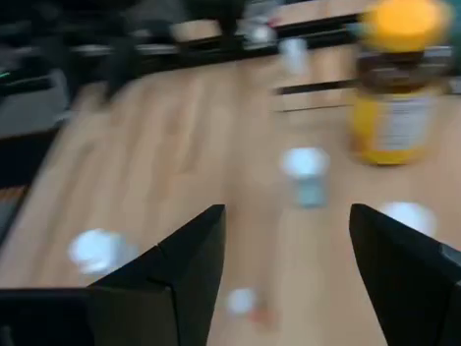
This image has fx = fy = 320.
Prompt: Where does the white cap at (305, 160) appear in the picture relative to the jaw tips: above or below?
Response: above

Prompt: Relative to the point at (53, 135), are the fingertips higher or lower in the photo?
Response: lower

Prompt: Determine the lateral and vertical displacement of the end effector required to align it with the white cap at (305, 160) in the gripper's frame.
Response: right 0.021 m, then down 0.029 m

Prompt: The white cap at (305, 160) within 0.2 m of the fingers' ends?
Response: yes

